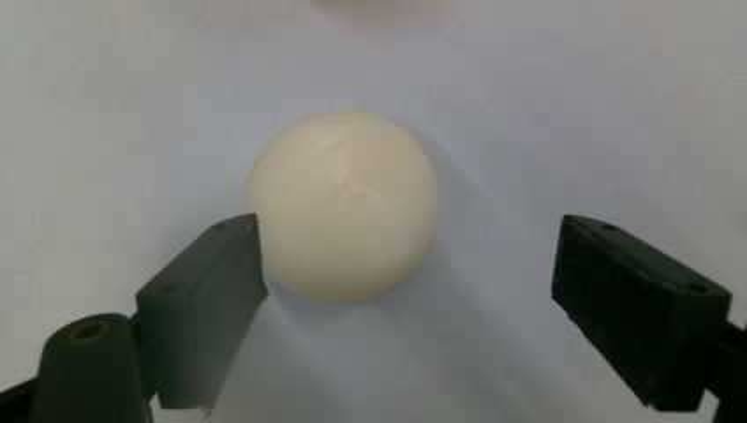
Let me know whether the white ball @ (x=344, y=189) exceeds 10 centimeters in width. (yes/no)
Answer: no
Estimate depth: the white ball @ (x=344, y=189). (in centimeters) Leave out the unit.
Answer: 12.3
